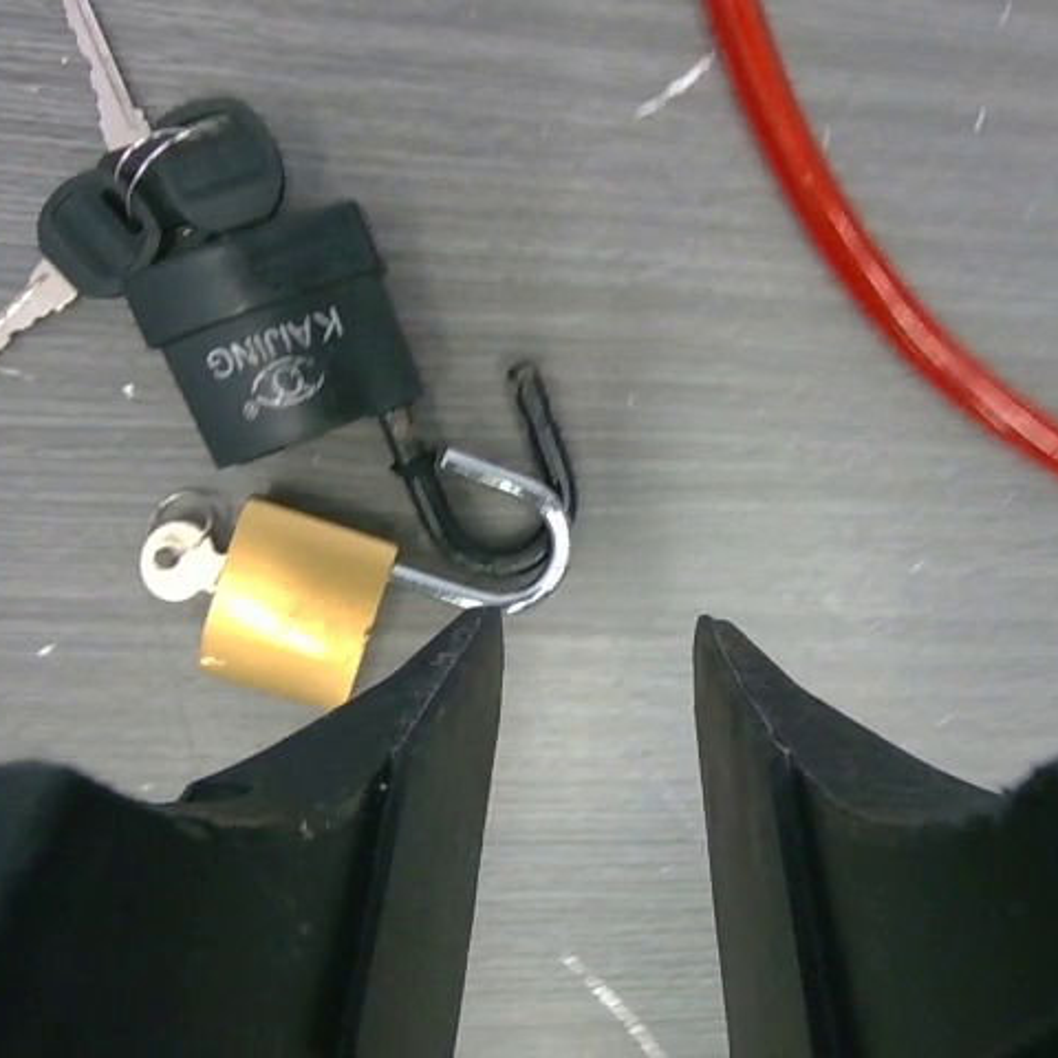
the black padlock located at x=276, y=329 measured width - 52mm
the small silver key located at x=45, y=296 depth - 209mm
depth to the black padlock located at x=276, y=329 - 195mm
